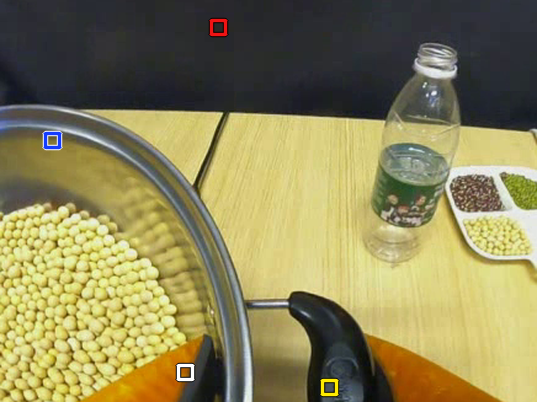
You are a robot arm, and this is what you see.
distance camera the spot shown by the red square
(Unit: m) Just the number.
0.504

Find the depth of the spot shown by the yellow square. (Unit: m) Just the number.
0.108

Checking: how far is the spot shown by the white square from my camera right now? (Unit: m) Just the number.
0.111

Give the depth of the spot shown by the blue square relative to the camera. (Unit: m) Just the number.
0.188

